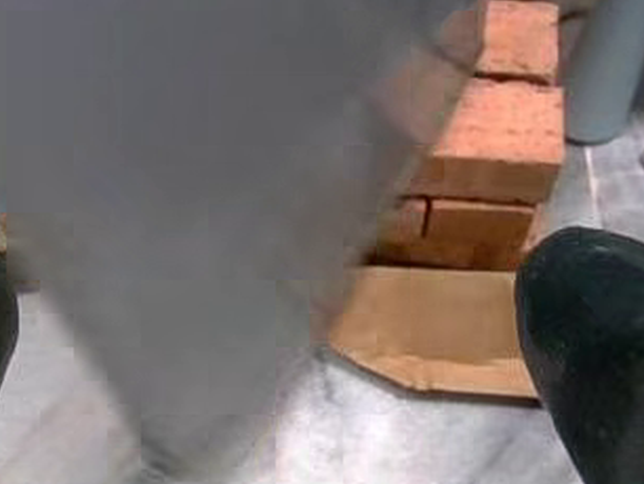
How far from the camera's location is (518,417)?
31.68 inches

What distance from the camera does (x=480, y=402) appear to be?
813mm

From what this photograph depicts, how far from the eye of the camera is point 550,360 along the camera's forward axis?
9.8 cm

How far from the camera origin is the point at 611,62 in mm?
888

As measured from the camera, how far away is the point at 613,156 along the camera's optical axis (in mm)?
944

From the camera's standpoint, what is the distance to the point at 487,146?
73.1cm

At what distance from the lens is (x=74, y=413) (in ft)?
2.676

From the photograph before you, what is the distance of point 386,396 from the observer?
0.817m

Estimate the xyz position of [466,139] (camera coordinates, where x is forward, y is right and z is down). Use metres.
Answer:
(0.734, 0.118, -0.085)

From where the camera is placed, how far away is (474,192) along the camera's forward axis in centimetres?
76.6

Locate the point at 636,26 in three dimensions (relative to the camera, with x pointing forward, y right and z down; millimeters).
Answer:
(854, 295, -205)
